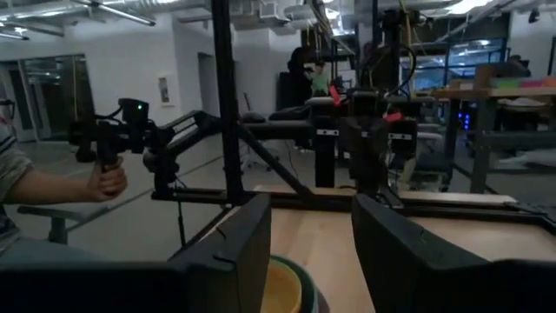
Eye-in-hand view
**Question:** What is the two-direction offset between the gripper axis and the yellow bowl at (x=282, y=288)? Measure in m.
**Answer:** Move 0.008 meters left and 0.199 meters down.

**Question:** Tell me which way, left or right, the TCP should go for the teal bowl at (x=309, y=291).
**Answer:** Right, I think.

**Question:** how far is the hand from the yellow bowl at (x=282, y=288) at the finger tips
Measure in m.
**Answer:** About 0.252 meters straight-line.

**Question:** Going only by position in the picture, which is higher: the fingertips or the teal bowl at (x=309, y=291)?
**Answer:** The fingertips are higher in the picture.

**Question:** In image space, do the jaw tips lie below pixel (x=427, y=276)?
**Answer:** No.

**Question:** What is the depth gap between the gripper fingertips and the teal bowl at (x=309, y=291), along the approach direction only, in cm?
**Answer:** Roughly 13.7 centimeters ahead of the tips.

